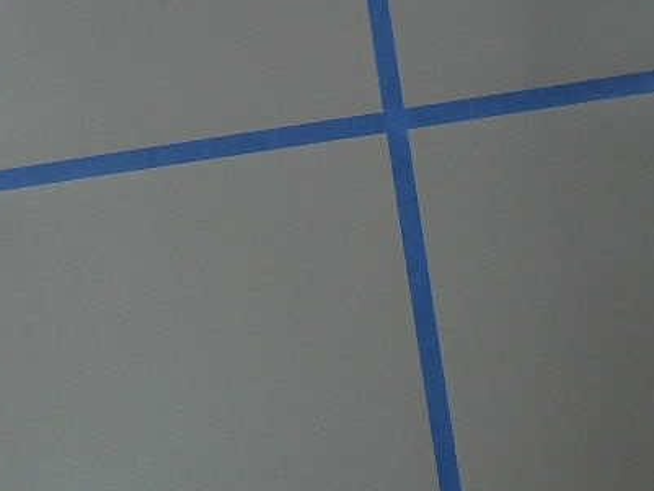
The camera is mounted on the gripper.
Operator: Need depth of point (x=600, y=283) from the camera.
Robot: Its depth is about 358 millimetres.
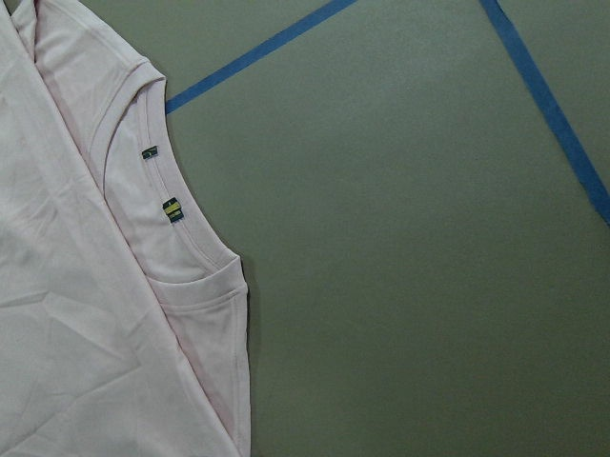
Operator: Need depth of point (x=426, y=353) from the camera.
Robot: Its depth is about 259 millimetres.
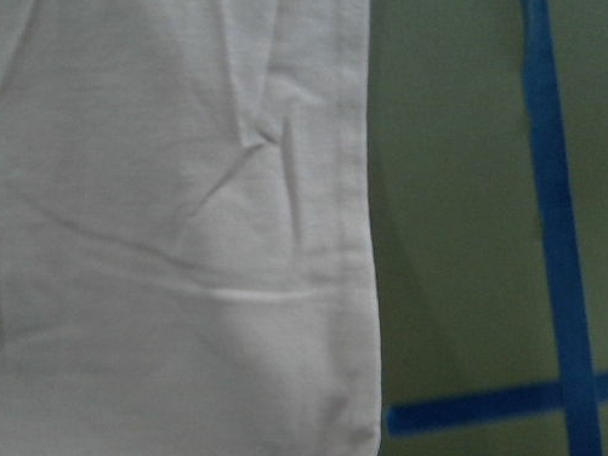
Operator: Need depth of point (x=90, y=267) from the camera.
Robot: Its depth is about 167 millimetres.
